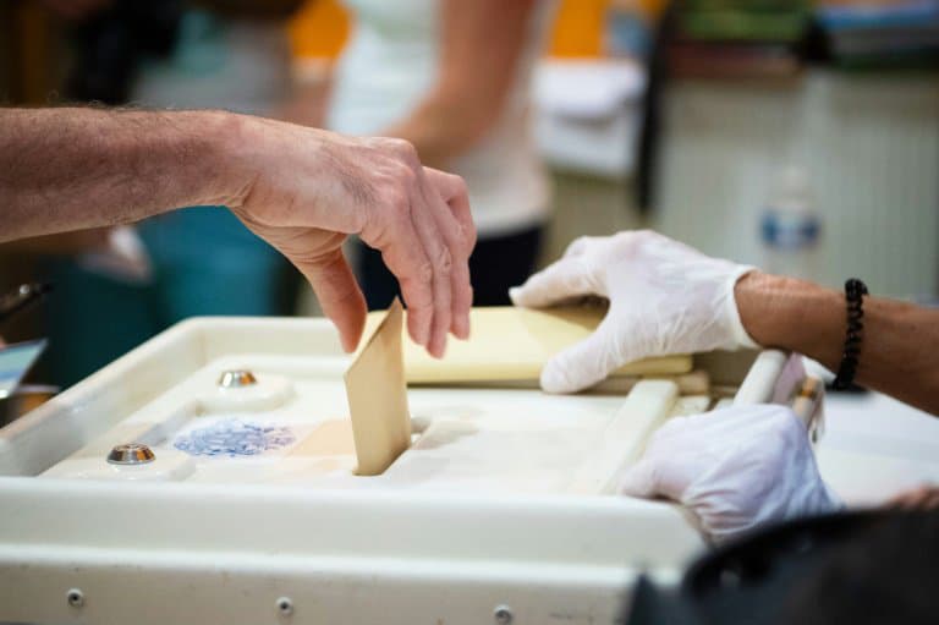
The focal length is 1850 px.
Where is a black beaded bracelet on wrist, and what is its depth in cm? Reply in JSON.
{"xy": [852, 333], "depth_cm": 128.4}
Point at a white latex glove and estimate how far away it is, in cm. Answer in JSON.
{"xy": [638, 303], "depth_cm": 126.5}
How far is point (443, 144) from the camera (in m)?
1.78
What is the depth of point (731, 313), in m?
1.26
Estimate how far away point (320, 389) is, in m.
1.32
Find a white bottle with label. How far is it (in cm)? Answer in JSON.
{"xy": [791, 228], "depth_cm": 254.6}
